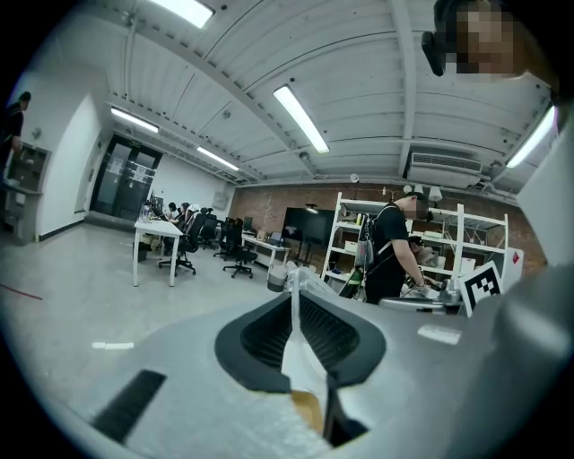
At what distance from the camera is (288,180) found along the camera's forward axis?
4.612 metres

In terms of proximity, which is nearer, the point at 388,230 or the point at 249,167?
the point at 388,230

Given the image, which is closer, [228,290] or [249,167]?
[228,290]

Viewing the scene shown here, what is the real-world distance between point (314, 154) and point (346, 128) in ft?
4.127

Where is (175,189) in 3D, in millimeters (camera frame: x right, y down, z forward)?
(-4876, -1690, 4364)

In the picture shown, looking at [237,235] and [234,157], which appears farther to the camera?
[234,157]

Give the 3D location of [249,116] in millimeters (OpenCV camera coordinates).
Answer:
(-943, -2368, 2257)

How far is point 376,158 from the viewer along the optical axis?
267.4 cm

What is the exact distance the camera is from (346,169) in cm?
358.0

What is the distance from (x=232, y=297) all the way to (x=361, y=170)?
4.204 meters

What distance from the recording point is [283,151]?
3175 millimetres

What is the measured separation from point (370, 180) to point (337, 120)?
5.694ft

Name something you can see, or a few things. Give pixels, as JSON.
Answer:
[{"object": "clear container", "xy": [309, 279]}]

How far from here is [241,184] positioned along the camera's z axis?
20.353 feet

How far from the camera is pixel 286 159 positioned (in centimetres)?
379.6

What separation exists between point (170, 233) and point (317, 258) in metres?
3.032

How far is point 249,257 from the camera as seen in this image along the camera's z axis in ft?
10.237

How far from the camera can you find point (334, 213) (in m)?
2.565
